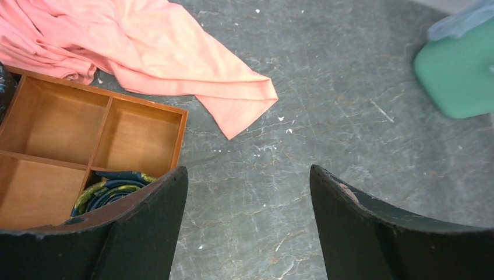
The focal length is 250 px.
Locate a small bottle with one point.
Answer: I can't spot any small bottle.
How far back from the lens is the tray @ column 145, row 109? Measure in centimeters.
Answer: 31.3 centimetres
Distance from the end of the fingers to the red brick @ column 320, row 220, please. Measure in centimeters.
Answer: I can't answer that: there isn't a red brick in the photo.
